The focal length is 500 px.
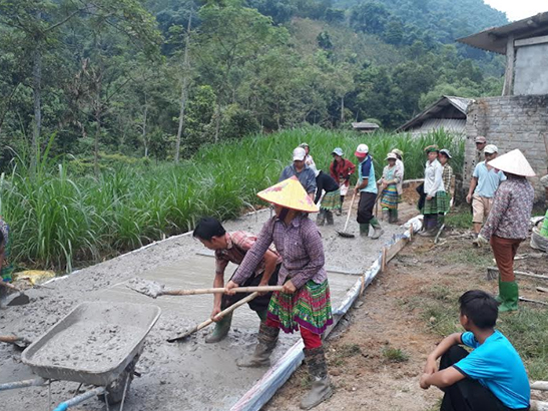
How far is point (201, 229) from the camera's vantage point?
3.60 meters

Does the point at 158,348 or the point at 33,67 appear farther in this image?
the point at 33,67

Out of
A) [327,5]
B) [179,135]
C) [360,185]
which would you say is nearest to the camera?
[360,185]

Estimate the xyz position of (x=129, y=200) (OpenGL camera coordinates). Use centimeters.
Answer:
(-222, 7, -762)

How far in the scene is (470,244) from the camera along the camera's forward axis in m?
7.99

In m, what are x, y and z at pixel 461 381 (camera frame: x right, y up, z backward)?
(0.98, -0.92, -2.67)

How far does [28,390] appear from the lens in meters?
3.46

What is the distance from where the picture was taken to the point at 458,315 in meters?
4.90

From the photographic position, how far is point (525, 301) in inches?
210

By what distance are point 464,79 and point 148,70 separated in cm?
2727

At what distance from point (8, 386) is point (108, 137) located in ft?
65.2

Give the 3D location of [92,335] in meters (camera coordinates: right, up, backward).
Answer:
(-1.20, -0.86, -3.28)

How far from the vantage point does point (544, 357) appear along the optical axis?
13.0 ft

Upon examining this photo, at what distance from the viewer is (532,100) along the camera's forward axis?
999cm

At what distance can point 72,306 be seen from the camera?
487cm

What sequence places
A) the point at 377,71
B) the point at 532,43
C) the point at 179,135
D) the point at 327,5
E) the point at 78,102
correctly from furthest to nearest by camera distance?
the point at 327,5 > the point at 377,71 > the point at 179,135 > the point at 78,102 > the point at 532,43

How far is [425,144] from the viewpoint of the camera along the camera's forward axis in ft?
46.7

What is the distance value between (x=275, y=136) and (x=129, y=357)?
38.3 ft

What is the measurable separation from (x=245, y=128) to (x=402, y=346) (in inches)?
561

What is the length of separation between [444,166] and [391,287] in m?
3.25

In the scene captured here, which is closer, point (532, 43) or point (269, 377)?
point (269, 377)

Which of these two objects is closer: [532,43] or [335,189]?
[335,189]

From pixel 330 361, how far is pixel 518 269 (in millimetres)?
3847
